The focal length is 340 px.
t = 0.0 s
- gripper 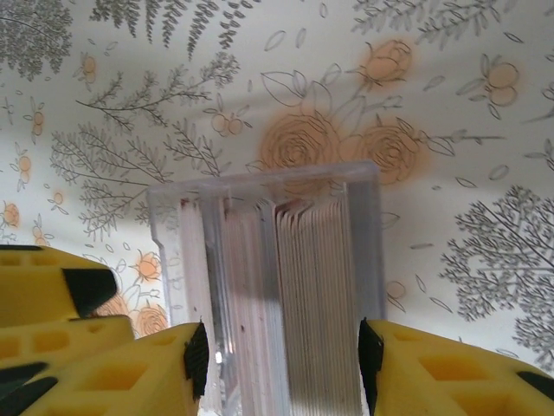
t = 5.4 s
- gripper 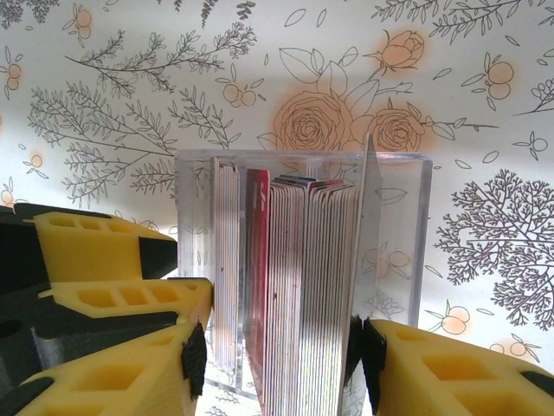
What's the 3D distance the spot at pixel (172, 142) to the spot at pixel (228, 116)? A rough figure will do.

approx. 37 mm

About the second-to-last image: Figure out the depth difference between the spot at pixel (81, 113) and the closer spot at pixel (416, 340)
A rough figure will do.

approx. 144 mm

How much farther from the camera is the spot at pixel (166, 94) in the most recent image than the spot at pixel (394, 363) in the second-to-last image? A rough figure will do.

123 mm

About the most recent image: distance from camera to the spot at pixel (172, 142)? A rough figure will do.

approx. 195 mm

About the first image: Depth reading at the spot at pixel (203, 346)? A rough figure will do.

approx. 90 mm

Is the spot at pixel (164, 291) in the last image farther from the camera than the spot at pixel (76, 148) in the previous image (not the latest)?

no

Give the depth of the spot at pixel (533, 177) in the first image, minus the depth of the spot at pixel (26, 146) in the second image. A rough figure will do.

-90 mm

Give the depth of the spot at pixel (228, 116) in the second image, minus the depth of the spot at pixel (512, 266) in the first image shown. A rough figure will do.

49 mm

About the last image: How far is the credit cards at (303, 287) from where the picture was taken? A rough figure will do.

approx. 98 mm

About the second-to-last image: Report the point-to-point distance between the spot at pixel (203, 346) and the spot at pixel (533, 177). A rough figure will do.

approx. 135 mm

